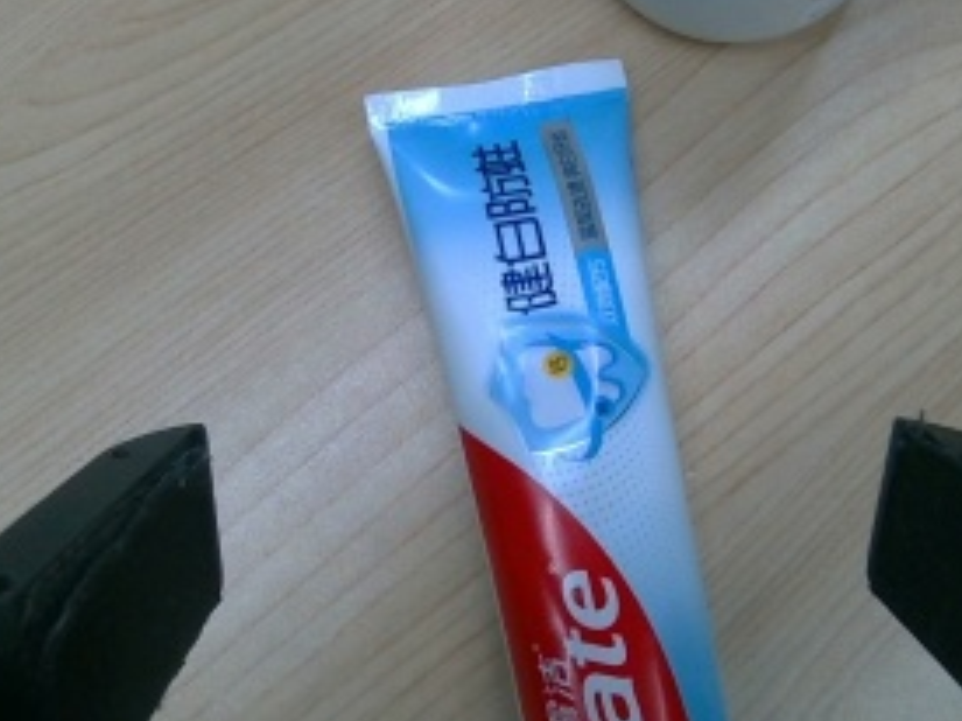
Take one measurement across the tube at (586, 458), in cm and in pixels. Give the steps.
Physical span ≈ 4.0 cm
Edges: (469, 478), (672, 444)
Apparent span = √((672 - 469)² + (478 - 444)²) = 206 px
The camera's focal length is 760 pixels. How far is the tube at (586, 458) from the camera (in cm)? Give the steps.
Depth = focal length · physical span / apparent span = 760 · 4.0 / 206 = 14.8 cm
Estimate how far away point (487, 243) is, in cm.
15.6
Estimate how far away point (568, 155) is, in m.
0.162
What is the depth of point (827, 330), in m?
0.169
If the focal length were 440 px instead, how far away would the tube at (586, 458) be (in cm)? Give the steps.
Depth = focal length · physical span / apparent span = 440 · 4.0 / 206 = 8.5 cm
